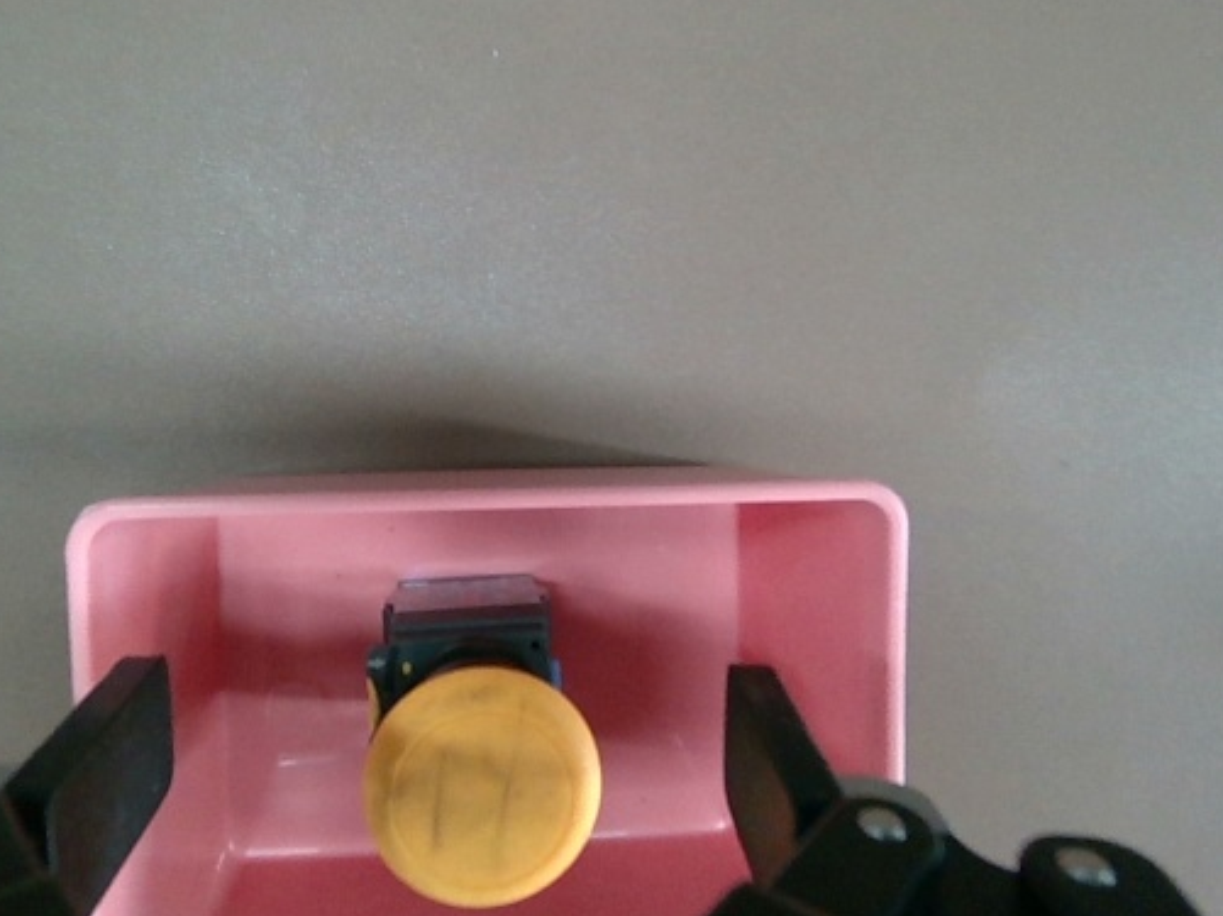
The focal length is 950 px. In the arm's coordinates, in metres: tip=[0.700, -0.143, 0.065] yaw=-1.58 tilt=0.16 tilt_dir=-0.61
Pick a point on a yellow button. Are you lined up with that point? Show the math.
Yellow button: pixel (482, 760)
Where the gripper would land: (456, 687)
Error right in the image ≈ 0.004 m
Error up in the image ≈ -0.007 m
Image right, in the arm's axes = (cos(yaw), sin(yaw)) = (cos(-1.58), sin(-1.58)) = (-0.009, -1.000)
Image up, in the arm's axes = (-sin(yaw), cos(yaw)) = (1.000, -0.009)
Move = error right × image right + error up × image up = 0.004 × (-0.009, -1.000) + (-0.007) × (1.000, -0.009) = (-0.007, -0.004) m
Goal = tip + move = (0.700, -0.143) + (-0.007, -0.004) = (0.693, -0.147) m
Length of the move = √((-0.007)² + (-0.004)²) = 0.008 m
Lined up (within 0.02 m)? 0.008 < 0.02, so yes
